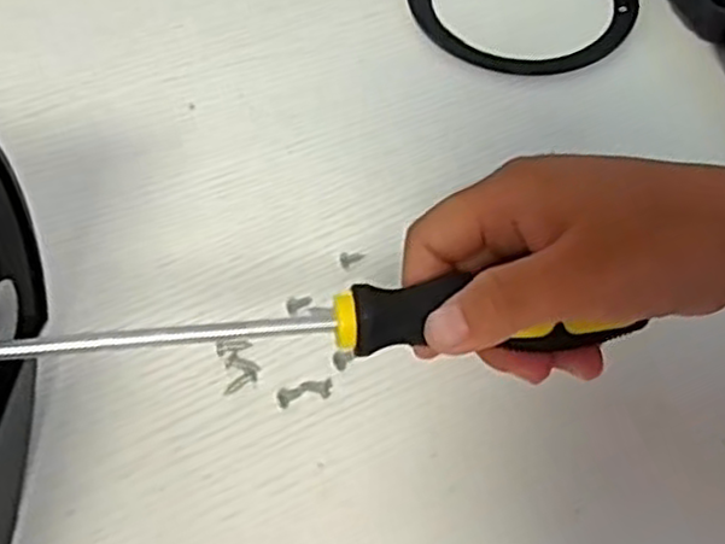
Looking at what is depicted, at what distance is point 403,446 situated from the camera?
331mm

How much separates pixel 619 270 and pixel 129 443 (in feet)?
0.672

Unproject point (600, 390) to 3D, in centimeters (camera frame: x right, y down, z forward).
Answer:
(9.4, 4.7, 32.3)

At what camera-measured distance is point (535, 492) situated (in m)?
0.314

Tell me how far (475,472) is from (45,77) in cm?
30.4

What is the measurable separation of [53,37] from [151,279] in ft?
0.569

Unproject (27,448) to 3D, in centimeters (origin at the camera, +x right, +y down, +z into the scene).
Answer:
(-11.6, 6.2, 33.6)

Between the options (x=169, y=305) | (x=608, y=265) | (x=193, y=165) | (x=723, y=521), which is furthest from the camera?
(x=193, y=165)

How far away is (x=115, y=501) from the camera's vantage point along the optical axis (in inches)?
13.15

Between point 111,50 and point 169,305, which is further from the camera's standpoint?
point 111,50

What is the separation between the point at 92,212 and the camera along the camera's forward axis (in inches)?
16.22

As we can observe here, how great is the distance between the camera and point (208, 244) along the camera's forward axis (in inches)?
15.64

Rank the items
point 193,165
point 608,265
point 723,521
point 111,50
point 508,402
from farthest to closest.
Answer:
1. point 111,50
2. point 193,165
3. point 508,402
4. point 723,521
5. point 608,265

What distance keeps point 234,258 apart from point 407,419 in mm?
111

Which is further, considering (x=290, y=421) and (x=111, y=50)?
(x=111, y=50)

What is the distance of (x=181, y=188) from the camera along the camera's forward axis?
16.42 inches

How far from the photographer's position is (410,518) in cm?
31.6

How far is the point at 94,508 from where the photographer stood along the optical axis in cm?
33.3

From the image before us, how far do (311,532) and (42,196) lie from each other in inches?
8.13

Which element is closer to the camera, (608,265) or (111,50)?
(608,265)

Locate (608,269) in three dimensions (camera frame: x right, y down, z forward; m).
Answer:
(0.071, -0.001, 0.232)

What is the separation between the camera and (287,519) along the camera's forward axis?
32.2 centimetres

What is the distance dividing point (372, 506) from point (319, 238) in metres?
0.127
